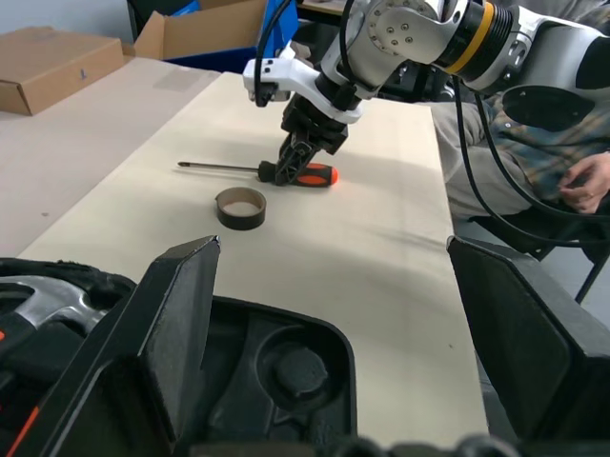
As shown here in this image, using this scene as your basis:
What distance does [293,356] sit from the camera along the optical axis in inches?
9.62

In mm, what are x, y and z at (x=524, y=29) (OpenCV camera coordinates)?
(169, -152, 279)

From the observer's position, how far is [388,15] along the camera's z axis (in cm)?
27.4

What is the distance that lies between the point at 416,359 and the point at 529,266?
21.8 centimetres

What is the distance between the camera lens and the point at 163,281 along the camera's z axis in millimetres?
71

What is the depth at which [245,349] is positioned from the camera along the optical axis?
9.53 inches

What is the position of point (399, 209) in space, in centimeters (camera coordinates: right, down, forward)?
(10.9, -2.2, 42.0)

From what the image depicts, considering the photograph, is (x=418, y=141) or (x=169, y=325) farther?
(x=418, y=141)

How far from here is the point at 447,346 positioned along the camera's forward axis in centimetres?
28.3

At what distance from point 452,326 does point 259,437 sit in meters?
0.18

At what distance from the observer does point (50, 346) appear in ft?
0.74

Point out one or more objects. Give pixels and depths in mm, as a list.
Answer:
- screwdriver (315, 175): 427 mm

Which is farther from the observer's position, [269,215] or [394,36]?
[269,215]

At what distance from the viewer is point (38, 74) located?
0.51 m

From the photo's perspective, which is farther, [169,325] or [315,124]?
[315,124]

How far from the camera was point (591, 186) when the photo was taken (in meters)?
0.76

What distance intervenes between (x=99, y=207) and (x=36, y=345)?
17.4 cm

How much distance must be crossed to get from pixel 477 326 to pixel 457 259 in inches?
0.77
